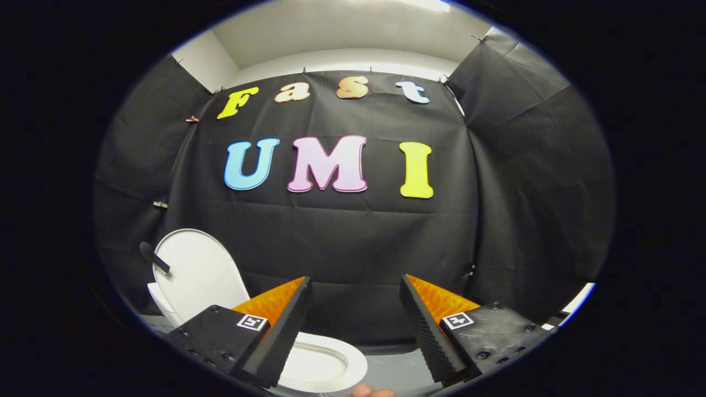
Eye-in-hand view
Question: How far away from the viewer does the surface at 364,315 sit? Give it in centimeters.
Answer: about 66.3 centimeters

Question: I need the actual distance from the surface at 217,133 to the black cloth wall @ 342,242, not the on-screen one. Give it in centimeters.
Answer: about 114.2 centimeters

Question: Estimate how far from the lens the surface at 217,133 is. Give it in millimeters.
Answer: about 845 millimeters

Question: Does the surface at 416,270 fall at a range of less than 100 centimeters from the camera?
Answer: yep

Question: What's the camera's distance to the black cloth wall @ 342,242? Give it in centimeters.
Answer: about 73.2 centimeters

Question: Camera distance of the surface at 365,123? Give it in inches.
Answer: about 34.0 inches

